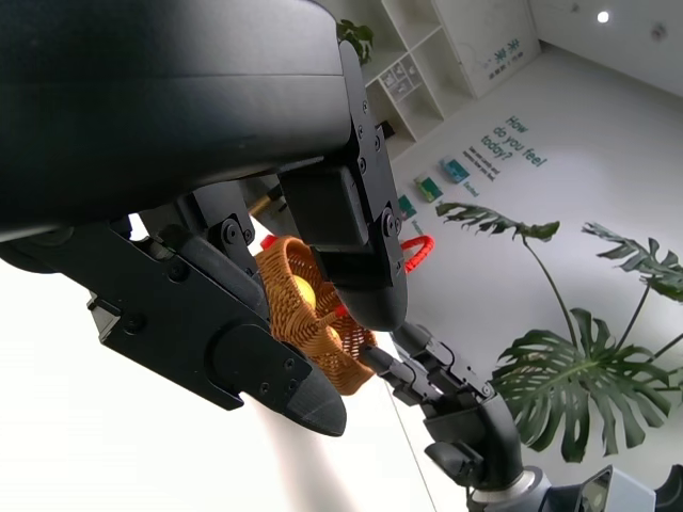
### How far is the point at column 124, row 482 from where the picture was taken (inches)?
9.5 in.

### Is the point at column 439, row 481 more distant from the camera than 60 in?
no

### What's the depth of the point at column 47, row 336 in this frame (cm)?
Around 25.5 cm.

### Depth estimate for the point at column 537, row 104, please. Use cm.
It's 315.8 cm away.

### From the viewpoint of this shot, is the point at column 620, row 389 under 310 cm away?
yes

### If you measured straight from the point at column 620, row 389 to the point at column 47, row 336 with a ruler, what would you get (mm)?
~1686 mm

